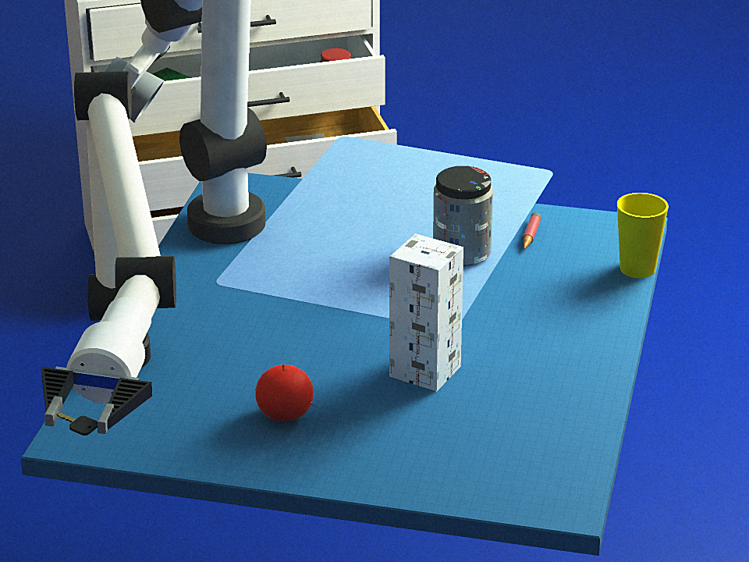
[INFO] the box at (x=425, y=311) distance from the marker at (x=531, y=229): 0.45 m.
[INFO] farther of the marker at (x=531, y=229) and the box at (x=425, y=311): The marker.
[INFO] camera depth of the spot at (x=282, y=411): 2.51 m.
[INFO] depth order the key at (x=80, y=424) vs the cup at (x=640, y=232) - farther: The cup.
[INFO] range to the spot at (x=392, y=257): 2.54 m.
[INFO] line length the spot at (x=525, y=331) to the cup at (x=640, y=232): 0.23 m.
